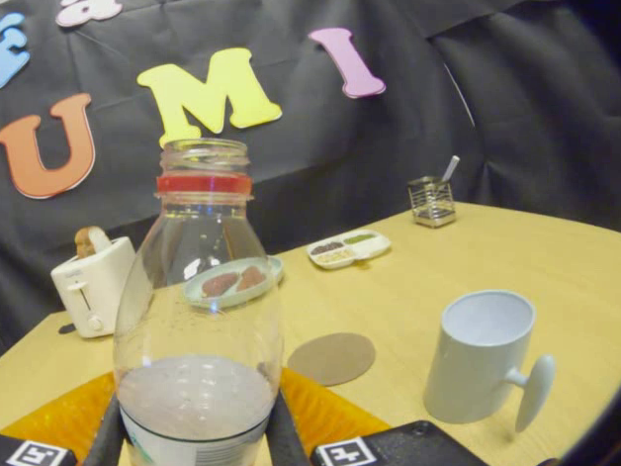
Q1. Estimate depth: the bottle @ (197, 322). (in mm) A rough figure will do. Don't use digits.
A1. Eighty-seven millimetres

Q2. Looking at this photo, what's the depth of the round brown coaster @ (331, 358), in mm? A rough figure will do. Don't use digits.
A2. Three hundred twenty-five millimetres

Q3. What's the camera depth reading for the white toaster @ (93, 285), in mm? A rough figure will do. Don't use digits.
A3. Four hundred thirty-four millimetres

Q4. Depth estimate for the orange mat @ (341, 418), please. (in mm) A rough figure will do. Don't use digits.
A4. Ninety-seven millimetres

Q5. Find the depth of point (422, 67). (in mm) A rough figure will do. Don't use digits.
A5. Nine hundred eighty-two millimetres

